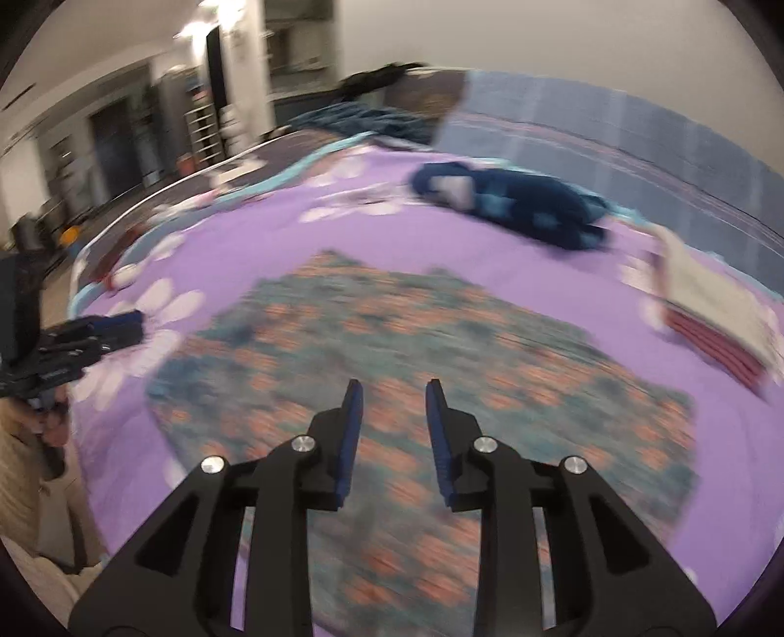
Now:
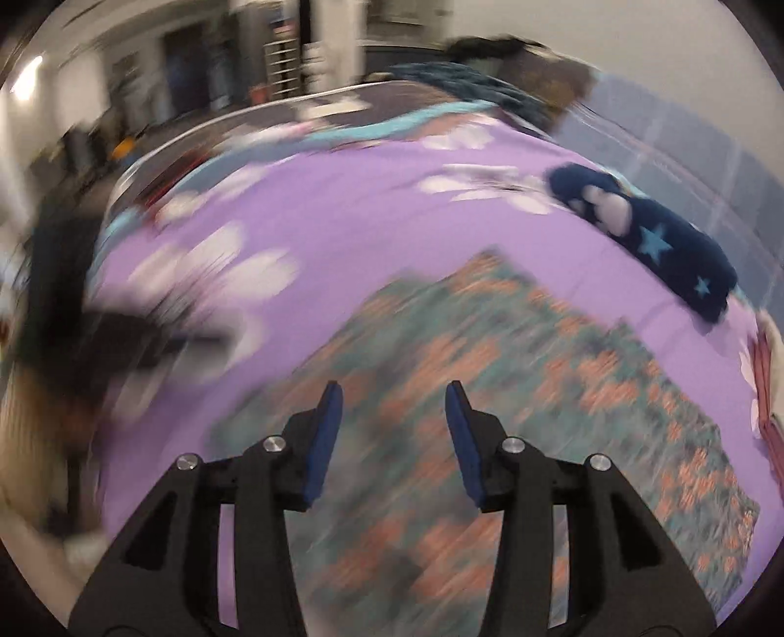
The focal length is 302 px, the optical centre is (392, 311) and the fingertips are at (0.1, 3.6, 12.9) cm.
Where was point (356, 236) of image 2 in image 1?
[245, 267]
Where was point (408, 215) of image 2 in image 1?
[283, 243]
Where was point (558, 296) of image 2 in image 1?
[376, 268]
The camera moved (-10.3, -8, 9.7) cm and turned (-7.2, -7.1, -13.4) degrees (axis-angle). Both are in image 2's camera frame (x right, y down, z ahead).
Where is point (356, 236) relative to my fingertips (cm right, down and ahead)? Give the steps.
Match in image 1: (245, 267)
Lens distortion: too large to triangulate
Estimated depth ≈ 31.2 cm
Right of the camera ≈ -3.8 cm
Down from the camera ≈ -7.9 cm
Offset = (right, down, depth) - fingertips = (-3.8, -7.9, 31.2) - (0.1, 3.6, 12.9) = (-3.9, -11.5, 18.3) cm
Is that point where the fingertips would close? no
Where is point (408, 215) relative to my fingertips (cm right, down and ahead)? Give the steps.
Match in image 1: (283, 243)
Lens distortion: too large to triangulate
Estimated depth ≈ 34.7 cm
Right of the camera ≈ 2.0 cm
Down from the camera ≈ -11.4 cm
Offset = (right, down, depth) - fingertips = (2.0, -11.4, 34.7) - (0.1, 3.6, 12.9) = (1.9, -15.0, 21.8) cm
Is that point where the fingertips would close? no
